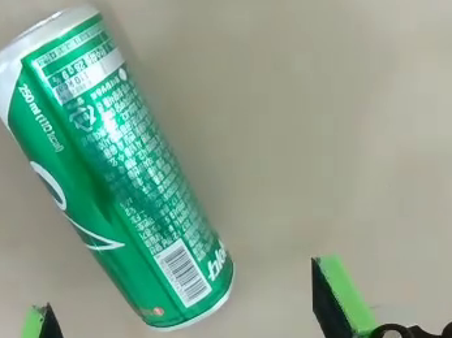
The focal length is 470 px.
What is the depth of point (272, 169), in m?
0.227
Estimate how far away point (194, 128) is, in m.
0.217
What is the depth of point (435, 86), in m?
0.216
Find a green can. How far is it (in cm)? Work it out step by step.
Position in the image: (108, 176)
Endpoints: (57, 204), (168, 145)
Size in the image = sqrt((168 - 57)**2 + (204 - 145)**2) = 126 px
Actual size ~ 4.9 cm
Distance = focal length * actual size / size in the image = 470 * 4.9 / 126 = 18.3 cm
